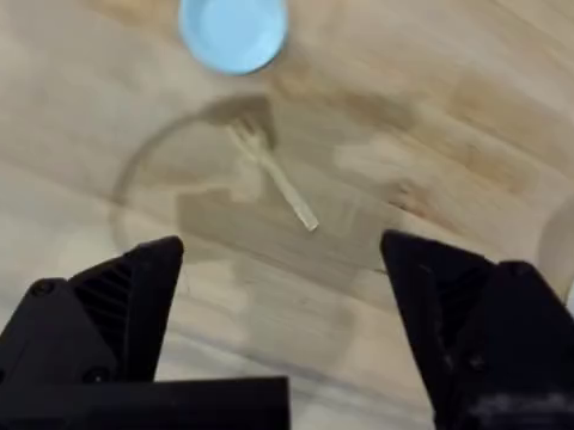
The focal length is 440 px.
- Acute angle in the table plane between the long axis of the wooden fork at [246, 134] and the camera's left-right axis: 51 deg
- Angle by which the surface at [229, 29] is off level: 2 deg
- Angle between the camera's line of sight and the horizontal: 75 deg
